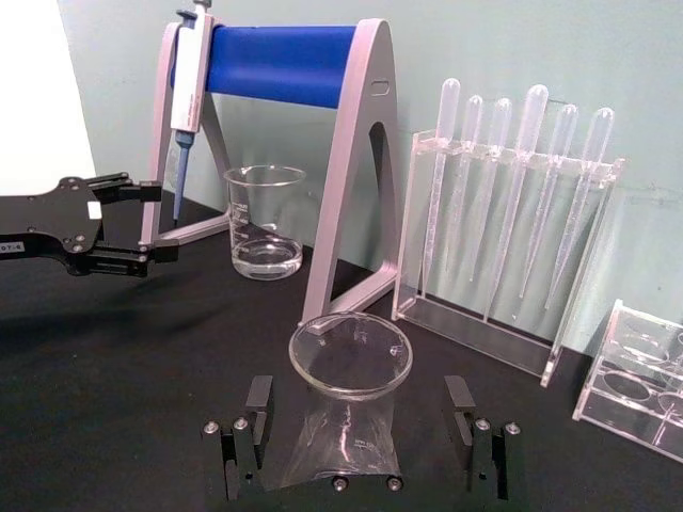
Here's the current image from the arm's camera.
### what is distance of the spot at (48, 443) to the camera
roughly 279 mm

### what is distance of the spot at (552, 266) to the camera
roughly 388 mm

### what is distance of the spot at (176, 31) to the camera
roughly 466 mm

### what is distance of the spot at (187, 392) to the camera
roughly 326 mm

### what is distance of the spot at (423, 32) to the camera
roughly 398 mm

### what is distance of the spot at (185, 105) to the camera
roughly 444 mm

